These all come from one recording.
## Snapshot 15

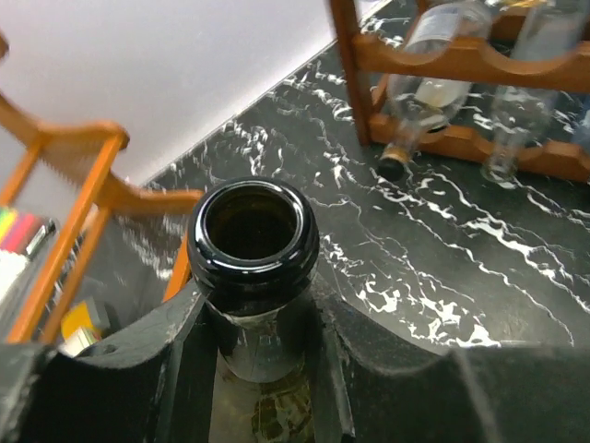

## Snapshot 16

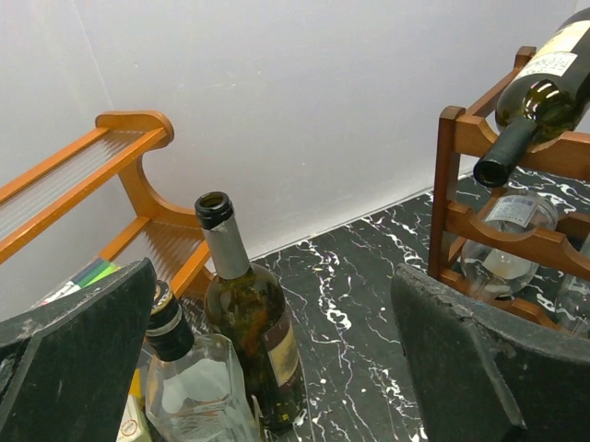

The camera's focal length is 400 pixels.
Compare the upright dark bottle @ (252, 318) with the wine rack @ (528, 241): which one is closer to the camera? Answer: the upright dark bottle
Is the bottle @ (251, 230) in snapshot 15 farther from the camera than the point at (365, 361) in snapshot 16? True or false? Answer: false
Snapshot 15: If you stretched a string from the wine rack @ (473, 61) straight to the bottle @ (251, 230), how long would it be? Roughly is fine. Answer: 33 cm
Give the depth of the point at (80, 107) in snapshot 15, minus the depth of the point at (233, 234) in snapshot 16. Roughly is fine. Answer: 21 cm
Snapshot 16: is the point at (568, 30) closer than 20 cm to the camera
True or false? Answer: false
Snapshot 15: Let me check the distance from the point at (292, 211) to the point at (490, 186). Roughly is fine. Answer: 41 cm
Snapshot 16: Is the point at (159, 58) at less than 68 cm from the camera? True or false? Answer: true
